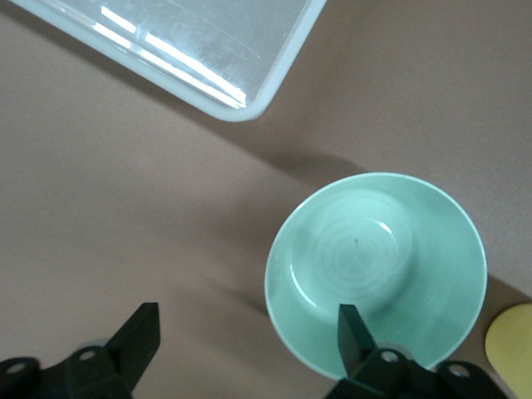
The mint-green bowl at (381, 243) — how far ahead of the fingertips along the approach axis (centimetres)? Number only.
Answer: 5.6
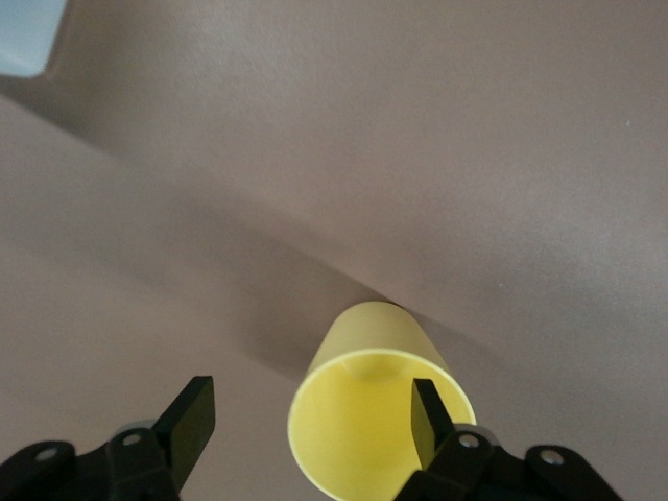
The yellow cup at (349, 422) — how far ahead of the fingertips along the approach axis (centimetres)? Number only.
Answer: 4.7
